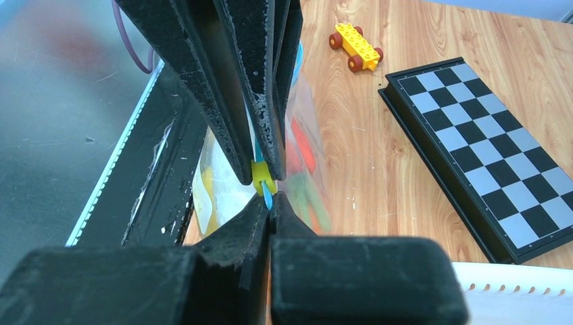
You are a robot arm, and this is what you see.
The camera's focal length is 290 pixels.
1. In three-dimensional space, how far apart are the zipper seen at <269, 198> and the yellow toy car seen at <355, 44>?
A. 69.3 cm
B. 31.8 cm
C. 47.0 cm
D. 21.6 cm
C
2. What's the straight distance from point <87, 212> over to point <36, 215>?
A. 13.4 cm
B. 6.1 cm
C. 1.3 cm
D. 2.8 cm
B
3. Relative to the camera, is the yellow toy car seen at <355, 44> nearer than the zipper seen at <269, 198>?
A. Yes
B. No
B
4. Point <131, 223> — depth?
A. 7.8 cm
B. 79.2 cm
C. 16.9 cm
D. 36.5 cm
D
5. In this picture, how far from the camera is point <36, 215>?
A. 36.3 cm
B. 59.4 cm
A
6. Along the viewing direction, how far away is point <397, 116>?
A. 114.3 cm
B. 47.5 cm
C. 30.6 cm
D. 73.7 cm
B
7. If I'm looking through this camera, how far away is point <438, 240>?
A. 38.3 cm
B. 25.6 cm
C. 17.1 cm
A
